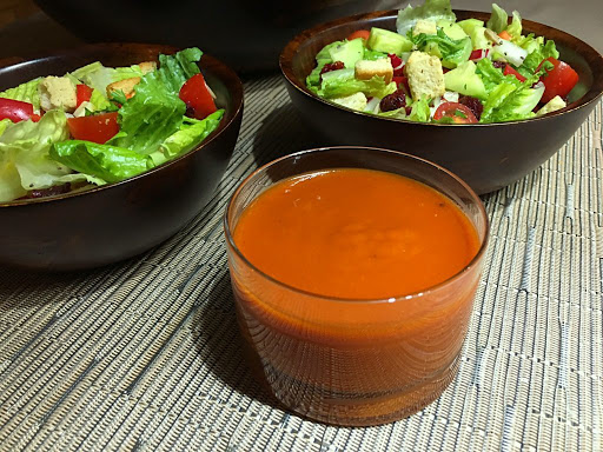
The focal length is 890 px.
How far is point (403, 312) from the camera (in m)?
0.275
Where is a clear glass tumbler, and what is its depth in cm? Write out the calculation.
Position in the image: (352, 331)
Opposite edges: (345, 147), (359, 425)
Span in the image = sqrt((359 - 345)^2 + (425 - 147)^2) = 278 px
Actual span: about 9.2 cm
Depth = focal length * actual span / span in the image = 890 * 9.2 / 278 = 29.5 cm
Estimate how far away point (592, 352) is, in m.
0.328
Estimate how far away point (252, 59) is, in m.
0.511
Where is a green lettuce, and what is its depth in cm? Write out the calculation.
Position in the image: (157, 104)
Opposite edges: (128, 148), (193, 48)
Span in the image = sqrt((193 - 128)^2 + (148 - 48)^2) = 119 px
Actual span: about 5.1 cm
Depth = focal length * actual span / span in the image = 890 * 5.1 / 119 = 38.1 cm
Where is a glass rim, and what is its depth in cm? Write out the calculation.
Position in the image: (362, 299)
Opposite edges: (225, 219), (489, 238)
Span in the image = sqrt((489 - 225)^2 + (238 - 219)^2) = 265 px
Actual span: about 8.5 cm
Depth = focal length * actual span / span in the image = 890 * 8.5 / 265 = 28.5 cm
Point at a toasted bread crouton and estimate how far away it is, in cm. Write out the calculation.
Position in the image: (424, 75)
Opposite edges: (416, 52), (432, 98)
Span in the image = sqrt((432 - 416)^2 + (98 - 52)^2) = 49 px
Actual span: about 2.2 cm
Depth = focal length * actual span / span in the image = 890 * 2.2 / 49 = 40.0 cm
